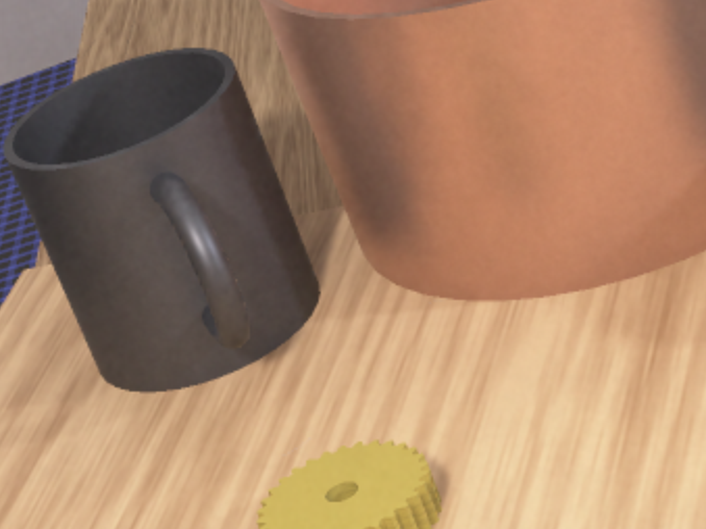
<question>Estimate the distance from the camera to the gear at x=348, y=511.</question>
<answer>approximately 689mm</answer>
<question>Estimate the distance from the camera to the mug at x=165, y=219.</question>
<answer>approximately 782mm</answer>
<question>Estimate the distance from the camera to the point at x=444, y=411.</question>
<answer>approximately 743mm</answer>
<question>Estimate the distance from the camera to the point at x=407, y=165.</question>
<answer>approximately 777mm</answer>
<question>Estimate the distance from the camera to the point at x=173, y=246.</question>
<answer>approximately 785mm</answer>
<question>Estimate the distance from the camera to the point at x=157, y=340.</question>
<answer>approximately 799mm</answer>
